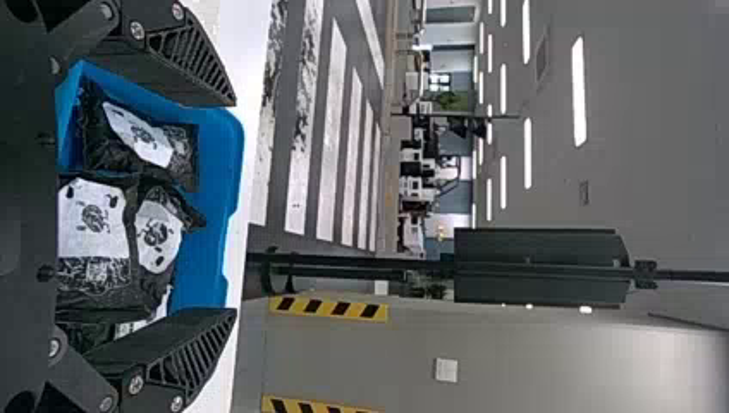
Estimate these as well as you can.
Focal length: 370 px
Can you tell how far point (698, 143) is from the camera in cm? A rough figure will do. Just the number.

239

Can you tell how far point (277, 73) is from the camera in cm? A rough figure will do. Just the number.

250

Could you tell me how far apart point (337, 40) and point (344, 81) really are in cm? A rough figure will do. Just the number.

46

